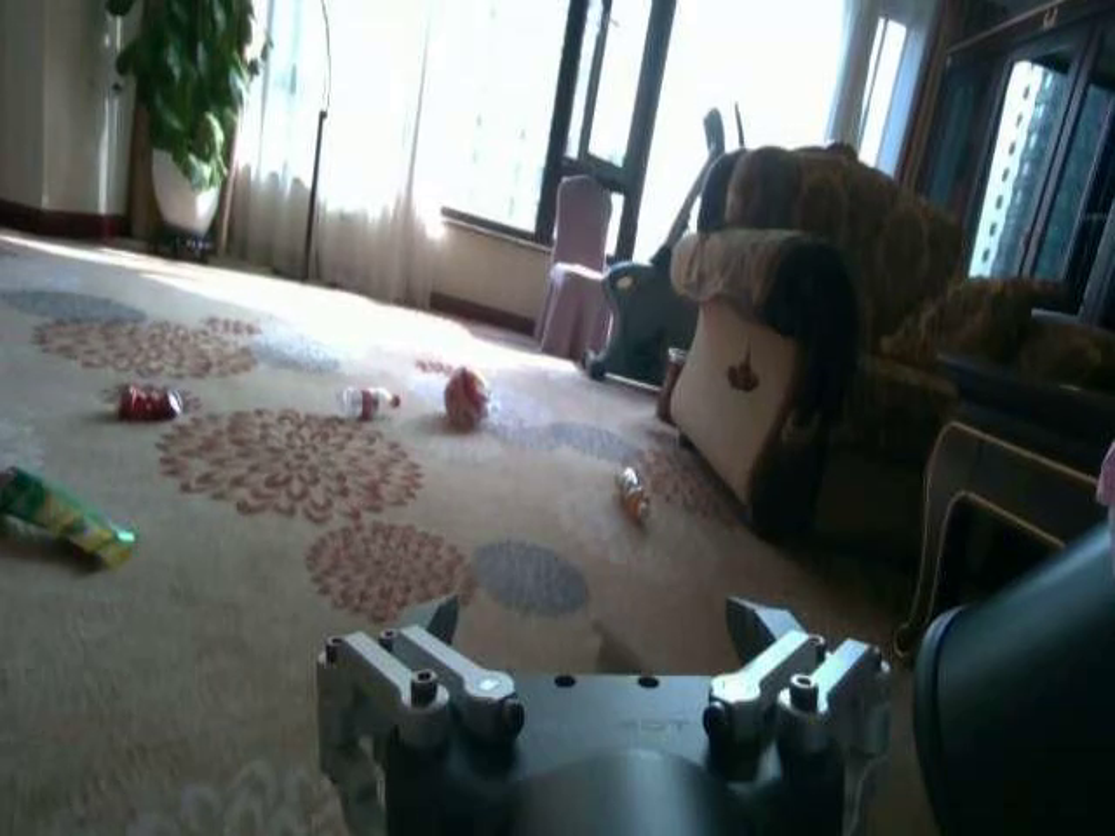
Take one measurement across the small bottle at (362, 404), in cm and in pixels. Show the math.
Physical span: about 18.2 cm
Edge pixels: (340, 404), (399, 404)
Span in the image = 399 - 340 = 59 px
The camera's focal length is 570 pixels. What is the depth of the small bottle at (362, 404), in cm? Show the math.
Depth = focal length * physical span / span in the image = 570 * 18.2 / 59 = 175.8 cm
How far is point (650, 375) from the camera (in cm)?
332.9
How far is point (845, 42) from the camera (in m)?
3.913
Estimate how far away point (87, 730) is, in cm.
61.2
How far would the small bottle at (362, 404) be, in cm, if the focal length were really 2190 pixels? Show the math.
Depth = focal length * physical span / span in the image = 2190 * 18.2 / 59 = 675.6 cm
